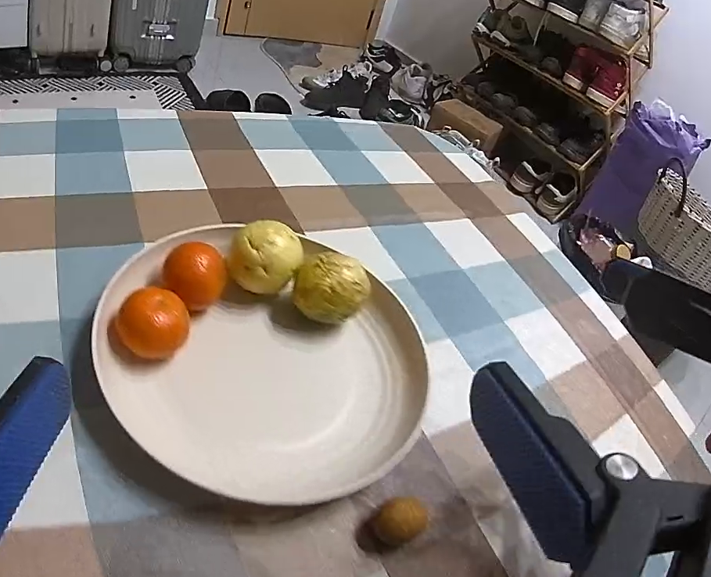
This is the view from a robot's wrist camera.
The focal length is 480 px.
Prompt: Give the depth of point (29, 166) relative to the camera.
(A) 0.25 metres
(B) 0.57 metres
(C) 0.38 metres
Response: C

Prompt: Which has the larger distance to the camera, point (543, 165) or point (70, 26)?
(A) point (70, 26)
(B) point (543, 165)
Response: B

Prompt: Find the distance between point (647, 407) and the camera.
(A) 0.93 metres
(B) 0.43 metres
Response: B

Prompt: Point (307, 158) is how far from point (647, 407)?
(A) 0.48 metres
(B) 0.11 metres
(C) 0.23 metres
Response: A

